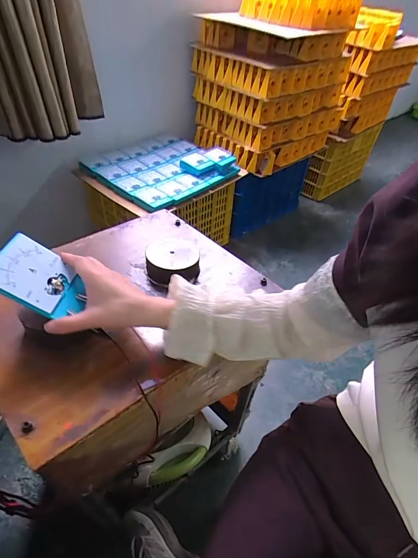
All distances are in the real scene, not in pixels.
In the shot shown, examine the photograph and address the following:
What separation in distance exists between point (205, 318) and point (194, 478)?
2.242 ft

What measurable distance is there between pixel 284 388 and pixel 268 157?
1.01 m

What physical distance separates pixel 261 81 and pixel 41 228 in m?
1.09

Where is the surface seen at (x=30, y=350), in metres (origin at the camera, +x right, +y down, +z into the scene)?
(-0.245, 0.103, 0.415)

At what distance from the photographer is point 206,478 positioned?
0.82m

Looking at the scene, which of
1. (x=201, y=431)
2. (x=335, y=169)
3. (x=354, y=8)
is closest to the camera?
(x=201, y=431)

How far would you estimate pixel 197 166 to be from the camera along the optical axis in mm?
1366

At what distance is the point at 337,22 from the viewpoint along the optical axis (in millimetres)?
1378

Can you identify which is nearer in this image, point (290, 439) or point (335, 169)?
point (290, 439)

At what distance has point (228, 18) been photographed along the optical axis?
4.306 ft

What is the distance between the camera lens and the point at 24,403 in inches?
14.11

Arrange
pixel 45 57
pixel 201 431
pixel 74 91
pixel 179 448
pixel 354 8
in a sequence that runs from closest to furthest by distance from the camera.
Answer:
pixel 179 448
pixel 201 431
pixel 45 57
pixel 74 91
pixel 354 8

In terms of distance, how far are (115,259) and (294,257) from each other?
130.5cm

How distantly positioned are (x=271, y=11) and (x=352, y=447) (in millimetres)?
1567

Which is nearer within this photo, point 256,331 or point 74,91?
point 256,331

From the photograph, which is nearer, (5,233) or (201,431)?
(201,431)

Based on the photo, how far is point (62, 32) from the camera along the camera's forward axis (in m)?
1.07

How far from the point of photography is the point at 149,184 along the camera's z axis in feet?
4.27

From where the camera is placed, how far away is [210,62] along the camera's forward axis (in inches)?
56.10

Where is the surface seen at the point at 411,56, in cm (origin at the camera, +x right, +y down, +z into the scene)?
(106.1, -110.9, 188.5)

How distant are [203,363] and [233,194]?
122.9 cm

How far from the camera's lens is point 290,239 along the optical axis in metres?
1.86

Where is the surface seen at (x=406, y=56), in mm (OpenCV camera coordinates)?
(1010, -1088, 1847)
